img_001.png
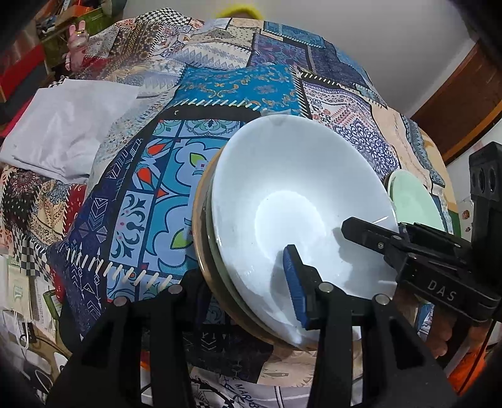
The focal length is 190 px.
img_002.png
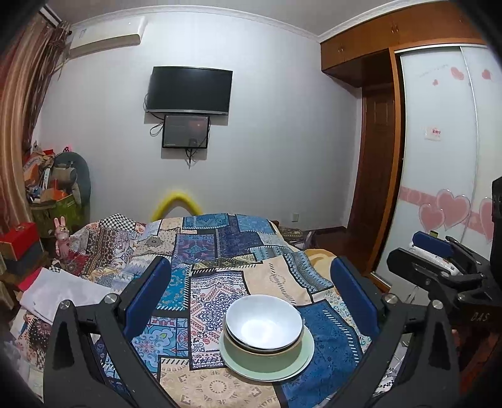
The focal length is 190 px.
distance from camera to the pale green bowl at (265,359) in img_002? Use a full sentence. The camera depth at the pale green bowl at (265,359) in img_002 is 247 mm.
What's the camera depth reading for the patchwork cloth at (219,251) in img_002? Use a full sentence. The patchwork cloth at (219,251) in img_002 has a depth from the camera of 825 mm.
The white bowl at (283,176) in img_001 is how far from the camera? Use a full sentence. The white bowl at (283,176) in img_001 appears at a camera distance of 142 mm.
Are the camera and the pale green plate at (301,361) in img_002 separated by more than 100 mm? yes
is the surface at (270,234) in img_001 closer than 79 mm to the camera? no
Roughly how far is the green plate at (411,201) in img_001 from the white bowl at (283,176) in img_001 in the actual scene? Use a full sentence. The direct distance between the green plate at (411,201) in img_001 and the white bowl at (283,176) in img_001 works out to 222 mm.
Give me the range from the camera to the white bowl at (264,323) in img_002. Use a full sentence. Measured from the camera, the white bowl at (264,323) in img_002 is 339 mm away.
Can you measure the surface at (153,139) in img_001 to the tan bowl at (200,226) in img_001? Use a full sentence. The real-world distance between the surface at (153,139) in img_001 and the tan bowl at (200,226) in img_001 is approximately 135 mm.
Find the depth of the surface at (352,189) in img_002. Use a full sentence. The picture puts the surface at (352,189) in img_002 at a depth of 2268 mm.
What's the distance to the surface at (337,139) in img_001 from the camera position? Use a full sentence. From where the picture was taken, the surface at (337,139) in img_001 is about 133 mm away.
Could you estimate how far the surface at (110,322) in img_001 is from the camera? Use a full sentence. From where the picture was taken, the surface at (110,322) in img_001 is about 47 mm away.
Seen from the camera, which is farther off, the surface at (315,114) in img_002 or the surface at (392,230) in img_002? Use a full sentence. Out of the surface at (315,114) in img_002 and the surface at (392,230) in img_002, the one further from the camera is the surface at (315,114) in img_002.
